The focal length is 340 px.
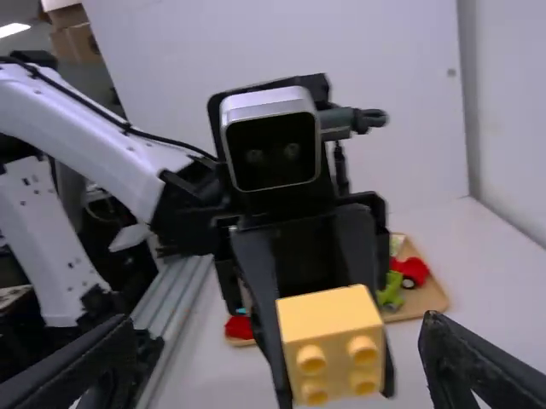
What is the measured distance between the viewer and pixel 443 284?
57.2cm

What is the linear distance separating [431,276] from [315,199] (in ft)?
1.59

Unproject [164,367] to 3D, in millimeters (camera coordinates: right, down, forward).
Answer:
(-182, 265, 552)

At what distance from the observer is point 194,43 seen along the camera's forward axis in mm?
740

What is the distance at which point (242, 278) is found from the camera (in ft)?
0.51

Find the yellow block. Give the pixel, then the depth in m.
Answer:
(333, 341), 0.102 m

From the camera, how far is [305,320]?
108 mm

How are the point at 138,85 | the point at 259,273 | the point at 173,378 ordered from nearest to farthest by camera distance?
the point at 259,273
the point at 173,378
the point at 138,85

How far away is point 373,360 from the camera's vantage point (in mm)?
102

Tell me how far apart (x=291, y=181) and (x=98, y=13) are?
0.79m

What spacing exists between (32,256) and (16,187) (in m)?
0.08

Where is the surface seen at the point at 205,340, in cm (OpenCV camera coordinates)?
(-12.4, 23.8, 60.0)

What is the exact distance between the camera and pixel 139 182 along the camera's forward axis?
0.28 m

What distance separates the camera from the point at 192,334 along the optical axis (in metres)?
0.62

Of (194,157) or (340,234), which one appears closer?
(340,234)

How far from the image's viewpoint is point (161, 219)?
27.8 cm

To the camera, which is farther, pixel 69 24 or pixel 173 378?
pixel 69 24

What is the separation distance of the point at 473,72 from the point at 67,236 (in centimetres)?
83.6
